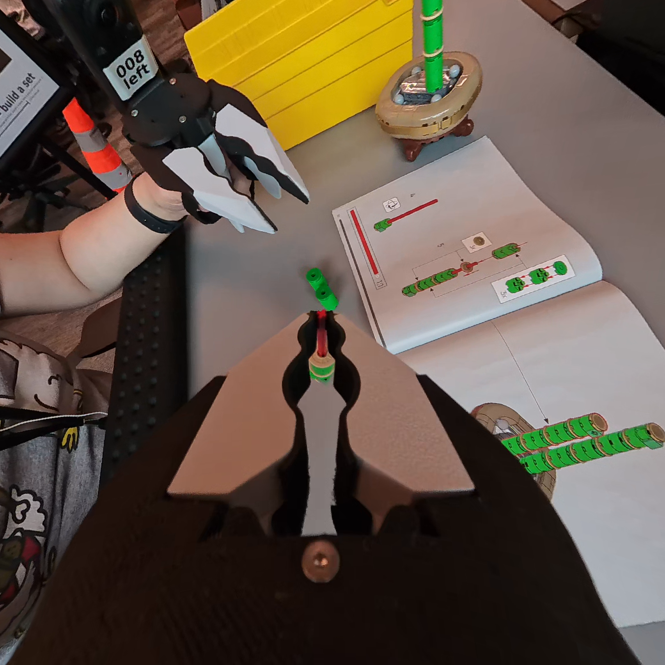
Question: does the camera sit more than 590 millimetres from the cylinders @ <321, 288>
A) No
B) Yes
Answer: A)

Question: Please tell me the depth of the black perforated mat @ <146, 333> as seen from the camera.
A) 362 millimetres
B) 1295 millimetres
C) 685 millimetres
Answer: A)

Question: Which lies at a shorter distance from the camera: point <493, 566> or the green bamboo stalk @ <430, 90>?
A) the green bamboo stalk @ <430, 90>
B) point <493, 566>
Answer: B)

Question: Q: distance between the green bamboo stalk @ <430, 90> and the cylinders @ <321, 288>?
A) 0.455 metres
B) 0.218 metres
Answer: B)

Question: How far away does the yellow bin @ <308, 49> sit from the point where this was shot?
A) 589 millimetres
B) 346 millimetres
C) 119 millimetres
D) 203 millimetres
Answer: B)

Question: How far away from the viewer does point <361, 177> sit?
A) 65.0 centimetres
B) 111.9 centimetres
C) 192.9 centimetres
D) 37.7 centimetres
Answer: D)

